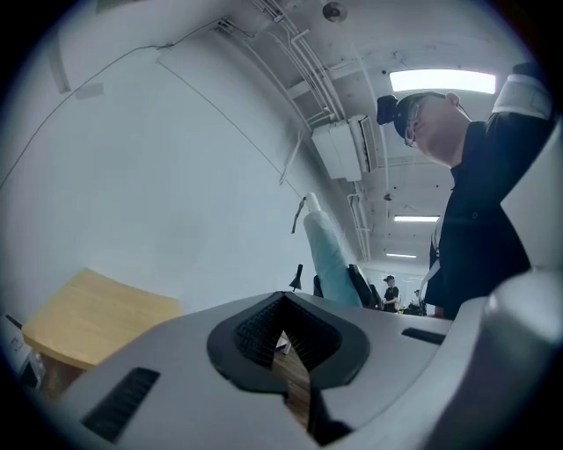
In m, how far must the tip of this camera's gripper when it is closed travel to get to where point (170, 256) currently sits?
0.924

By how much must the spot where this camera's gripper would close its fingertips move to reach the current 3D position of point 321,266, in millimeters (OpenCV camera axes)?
(64, 24, 123)

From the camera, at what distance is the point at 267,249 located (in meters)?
1.343

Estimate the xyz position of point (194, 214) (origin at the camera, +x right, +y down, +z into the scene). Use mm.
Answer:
(-592, -74, 806)

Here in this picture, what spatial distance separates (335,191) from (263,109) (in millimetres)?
2333

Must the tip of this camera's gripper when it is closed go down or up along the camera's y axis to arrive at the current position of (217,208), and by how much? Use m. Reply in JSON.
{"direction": "up", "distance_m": 0.174}

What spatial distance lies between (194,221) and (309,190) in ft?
5.342

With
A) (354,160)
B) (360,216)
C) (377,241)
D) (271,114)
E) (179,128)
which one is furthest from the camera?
(377,241)

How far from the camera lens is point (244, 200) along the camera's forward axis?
1.121 metres

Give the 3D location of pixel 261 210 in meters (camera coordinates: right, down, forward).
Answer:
(-0.198, -0.139, 1.270)

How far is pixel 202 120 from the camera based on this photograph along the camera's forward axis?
0.770 metres

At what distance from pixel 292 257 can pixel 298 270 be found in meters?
0.431

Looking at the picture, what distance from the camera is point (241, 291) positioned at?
42.98 inches

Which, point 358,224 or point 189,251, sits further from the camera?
point 358,224

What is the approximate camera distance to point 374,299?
218 mm

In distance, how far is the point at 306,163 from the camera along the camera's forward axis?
6.274 feet

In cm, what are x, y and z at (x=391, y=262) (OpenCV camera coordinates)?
(534.0, 184.9, 532.8)

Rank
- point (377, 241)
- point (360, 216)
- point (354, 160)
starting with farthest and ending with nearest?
point (377, 241), point (360, 216), point (354, 160)

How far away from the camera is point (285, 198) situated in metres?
1.539

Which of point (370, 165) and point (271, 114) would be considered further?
point (370, 165)

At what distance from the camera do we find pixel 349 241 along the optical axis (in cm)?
417.0

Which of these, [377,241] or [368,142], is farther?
[377,241]

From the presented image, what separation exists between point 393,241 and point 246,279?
21.641ft

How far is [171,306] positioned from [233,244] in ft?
2.056

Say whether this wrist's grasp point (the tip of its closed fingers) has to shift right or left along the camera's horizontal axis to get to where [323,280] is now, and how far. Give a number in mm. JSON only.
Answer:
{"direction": "right", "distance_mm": 65}

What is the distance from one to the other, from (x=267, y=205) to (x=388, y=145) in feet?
7.540

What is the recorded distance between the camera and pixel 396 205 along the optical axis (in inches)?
126.36
